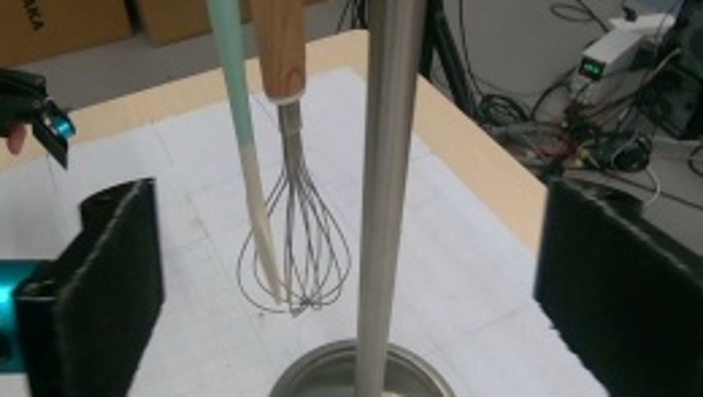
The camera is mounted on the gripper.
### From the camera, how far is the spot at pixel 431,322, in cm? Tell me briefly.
From the viewpoint of this photo, the spot at pixel 431,322 is 49.5 cm away.

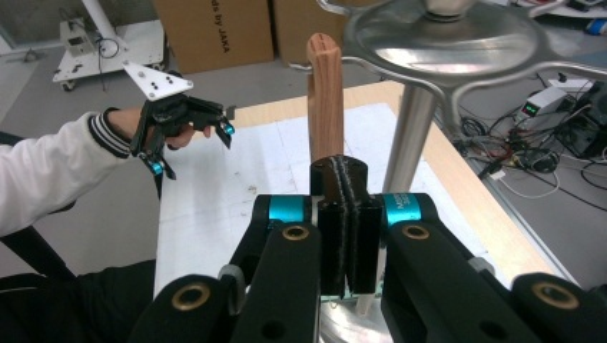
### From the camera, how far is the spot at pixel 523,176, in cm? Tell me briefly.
From the viewpoint of this photo, the spot at pixel 523,176 is 135.5 cm away.

